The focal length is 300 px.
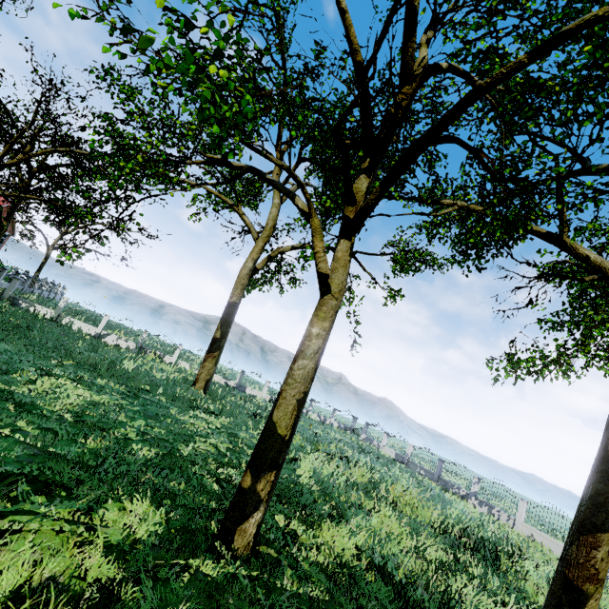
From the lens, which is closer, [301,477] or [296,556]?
[296,556]

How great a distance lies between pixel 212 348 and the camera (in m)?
21.1

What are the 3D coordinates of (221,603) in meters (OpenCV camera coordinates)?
(-1.28, 4.60, 4.68)

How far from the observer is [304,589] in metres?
5.70

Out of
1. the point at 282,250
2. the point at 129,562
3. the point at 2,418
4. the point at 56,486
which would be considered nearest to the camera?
the point at 129,562

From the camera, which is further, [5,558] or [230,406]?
[230,406]

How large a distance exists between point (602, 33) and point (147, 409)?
18.1 meters

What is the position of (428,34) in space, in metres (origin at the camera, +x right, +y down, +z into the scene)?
(4.06, -8.82, 9.95)

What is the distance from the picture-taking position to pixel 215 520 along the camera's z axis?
6.57 meters

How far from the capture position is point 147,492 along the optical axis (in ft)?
22.3

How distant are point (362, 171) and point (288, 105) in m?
3.37

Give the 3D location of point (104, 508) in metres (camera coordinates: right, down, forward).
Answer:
(-3.73, 3.80, 5.67)

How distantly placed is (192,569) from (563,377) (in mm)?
17158

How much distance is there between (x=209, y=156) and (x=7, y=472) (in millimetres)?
10877

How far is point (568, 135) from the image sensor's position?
8867 millimetres

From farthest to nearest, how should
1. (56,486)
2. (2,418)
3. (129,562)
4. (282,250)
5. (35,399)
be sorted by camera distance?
(282,250), (35,399), (2,418), (56,486), (129,562)

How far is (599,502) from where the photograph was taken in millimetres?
7676

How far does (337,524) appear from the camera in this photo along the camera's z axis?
8.71 meters

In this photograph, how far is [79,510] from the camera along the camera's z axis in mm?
5348

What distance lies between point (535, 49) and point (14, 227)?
55158mm

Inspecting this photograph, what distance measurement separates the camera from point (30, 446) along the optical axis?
6.60 metres

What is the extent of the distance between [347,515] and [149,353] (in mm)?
22966

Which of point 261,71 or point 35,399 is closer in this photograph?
point 261,71
